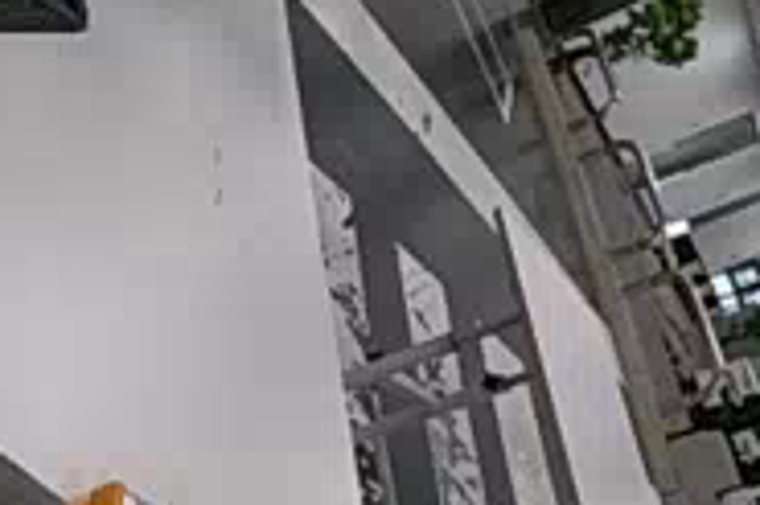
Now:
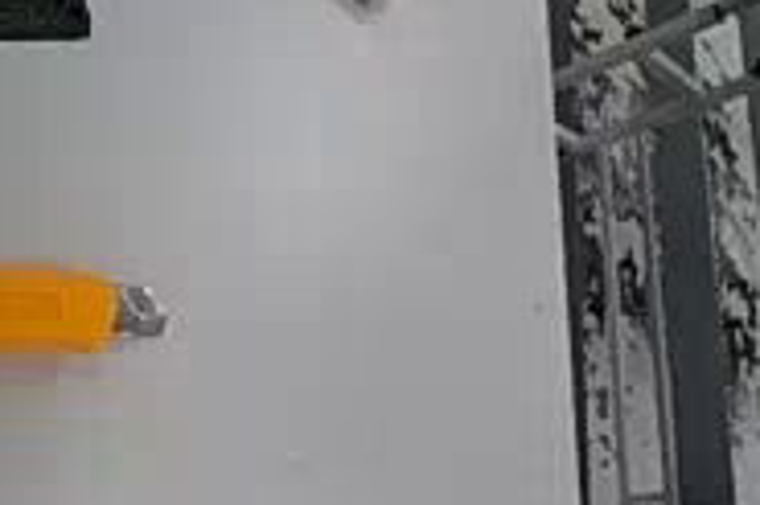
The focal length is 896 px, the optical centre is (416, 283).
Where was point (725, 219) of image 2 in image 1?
[451, 486]
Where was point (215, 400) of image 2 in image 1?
out of view
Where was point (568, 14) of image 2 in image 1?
hidden
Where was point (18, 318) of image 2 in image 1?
out of view
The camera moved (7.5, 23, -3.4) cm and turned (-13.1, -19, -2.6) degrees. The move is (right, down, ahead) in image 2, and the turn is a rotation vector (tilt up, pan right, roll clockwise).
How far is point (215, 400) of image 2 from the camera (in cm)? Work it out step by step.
In image 1: out of view, so can't triangulate
Depth by eye ≈ 37.4 cm
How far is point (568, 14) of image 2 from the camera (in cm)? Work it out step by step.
In image 1: hidden, so can't triangulate
Depth by eye ≈ 231.8 cm
